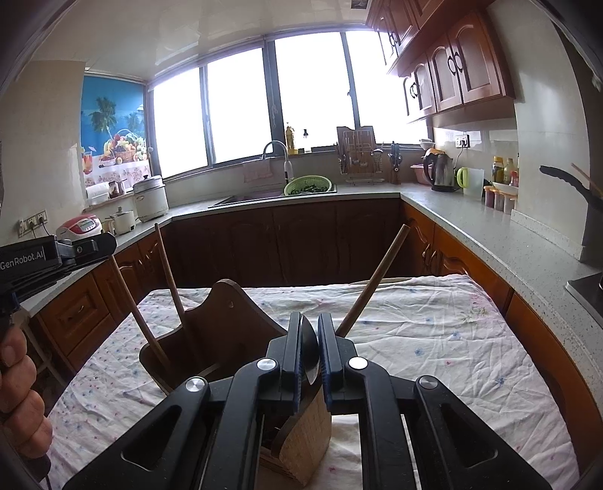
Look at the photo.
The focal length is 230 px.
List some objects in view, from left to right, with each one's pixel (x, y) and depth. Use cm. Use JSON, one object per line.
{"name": "white rice cooker", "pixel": [123, 222], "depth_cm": 110.4}
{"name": "white rice cooker", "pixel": [150, 198], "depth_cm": 134.0}
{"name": "wooden chopstick", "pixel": [154, 344], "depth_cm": 15.6}
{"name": "wooden chopstick", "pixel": [193, 345], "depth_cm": 18.2}
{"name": "brown wooden utensil holder", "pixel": [230, 332], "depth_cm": 16.0}
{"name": "green plastic basket", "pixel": [298, 183], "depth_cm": 150.9}
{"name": "electric kettle", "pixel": [438, 169], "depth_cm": 109.6}
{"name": "spice jar", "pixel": [489, 195], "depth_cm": 74.3}
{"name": "spice jar", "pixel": [499, 196], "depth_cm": 68.2}

